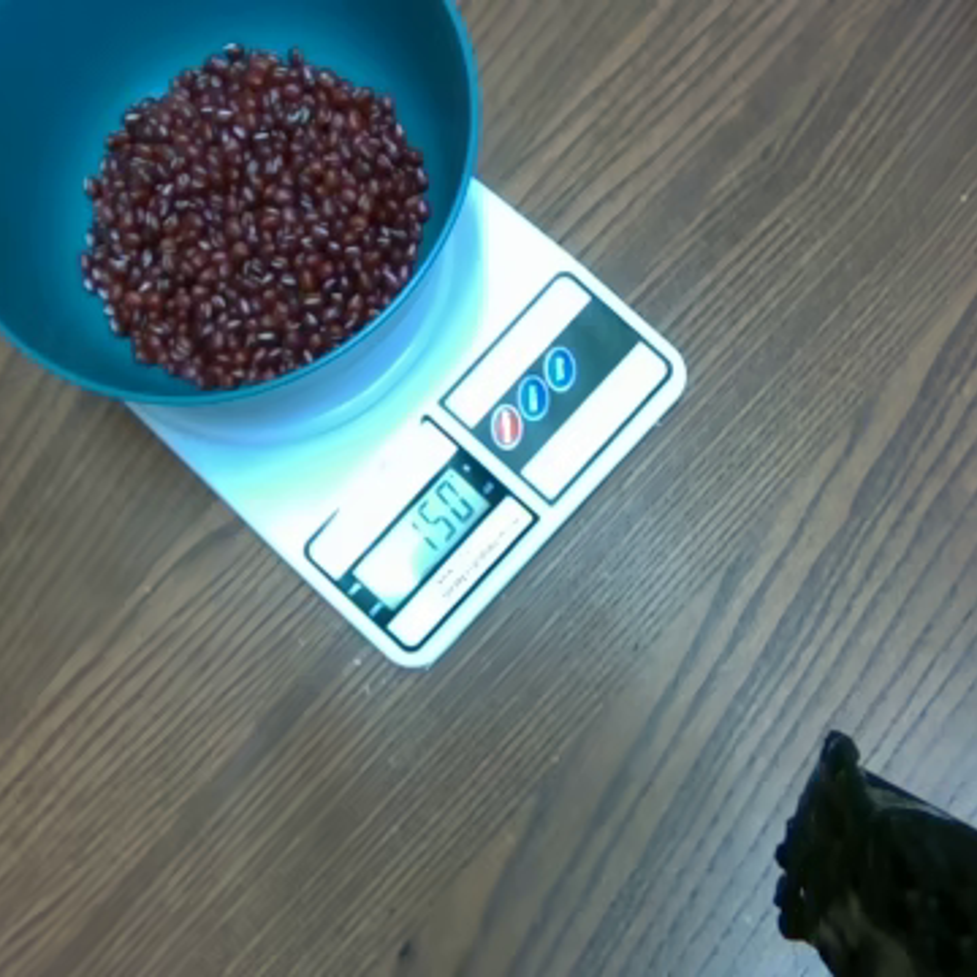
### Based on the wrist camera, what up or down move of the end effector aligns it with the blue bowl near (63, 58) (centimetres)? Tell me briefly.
You need 7.3 centimetres up.

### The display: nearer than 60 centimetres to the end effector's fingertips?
Yes

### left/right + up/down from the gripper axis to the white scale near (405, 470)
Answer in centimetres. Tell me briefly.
Go 0.6 centimetres right and 6.3 centimetres down.

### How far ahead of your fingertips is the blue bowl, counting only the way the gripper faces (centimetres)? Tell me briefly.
26.5 centimetres forward.

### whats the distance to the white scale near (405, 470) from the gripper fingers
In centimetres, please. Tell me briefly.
The fingertips are 23.0 centimetres from the white scale.

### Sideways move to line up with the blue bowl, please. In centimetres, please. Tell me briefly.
Maybe 11.2 centimetres left.

